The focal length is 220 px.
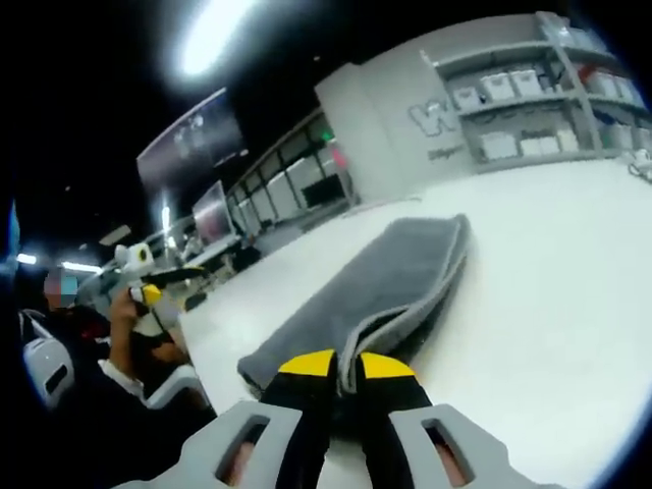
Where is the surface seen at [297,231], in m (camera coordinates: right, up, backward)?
(-0.461, 0.254, -2.459)

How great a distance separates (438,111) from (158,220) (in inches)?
229.32

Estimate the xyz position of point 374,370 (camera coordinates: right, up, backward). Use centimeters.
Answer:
(1.7, -5.3, -8.7)

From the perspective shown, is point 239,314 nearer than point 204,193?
Yes

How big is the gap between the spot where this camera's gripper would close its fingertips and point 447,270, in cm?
12.9

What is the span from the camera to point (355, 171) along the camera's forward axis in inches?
122.44

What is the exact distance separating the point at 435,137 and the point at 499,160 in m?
0.99

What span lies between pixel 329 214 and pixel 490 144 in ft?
7.48

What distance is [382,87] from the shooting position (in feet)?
7.65

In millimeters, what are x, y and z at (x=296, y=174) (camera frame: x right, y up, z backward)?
(-918, 1775, -4562)

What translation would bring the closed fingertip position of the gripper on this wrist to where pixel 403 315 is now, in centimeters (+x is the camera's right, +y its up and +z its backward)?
(3.4, 1.3, -1.2)

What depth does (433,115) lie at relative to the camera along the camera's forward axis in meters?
2.23

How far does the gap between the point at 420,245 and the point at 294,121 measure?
4419 millimetres

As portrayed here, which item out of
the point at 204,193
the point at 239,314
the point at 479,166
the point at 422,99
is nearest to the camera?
the point at 239,314

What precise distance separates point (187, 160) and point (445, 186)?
115.5 cm

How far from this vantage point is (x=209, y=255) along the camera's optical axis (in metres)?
0.71

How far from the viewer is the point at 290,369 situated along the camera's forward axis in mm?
89

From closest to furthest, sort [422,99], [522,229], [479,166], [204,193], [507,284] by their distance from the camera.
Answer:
[507,284] → [522,229] → [204,193] → [479,166] → [422,99]

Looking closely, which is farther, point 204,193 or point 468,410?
point 204,193

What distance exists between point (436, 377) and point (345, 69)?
143.40 inches

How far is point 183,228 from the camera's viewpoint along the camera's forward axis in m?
4.10

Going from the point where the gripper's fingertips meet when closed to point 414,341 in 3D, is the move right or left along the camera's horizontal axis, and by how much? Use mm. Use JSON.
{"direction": "right", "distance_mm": 59}

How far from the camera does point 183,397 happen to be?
12.60 inches

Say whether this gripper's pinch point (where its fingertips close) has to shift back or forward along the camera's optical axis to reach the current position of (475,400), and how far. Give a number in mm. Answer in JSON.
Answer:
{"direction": "back", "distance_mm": 31}

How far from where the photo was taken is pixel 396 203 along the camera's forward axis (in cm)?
93.0

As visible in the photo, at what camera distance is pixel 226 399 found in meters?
0.18

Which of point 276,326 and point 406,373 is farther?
point 276,326
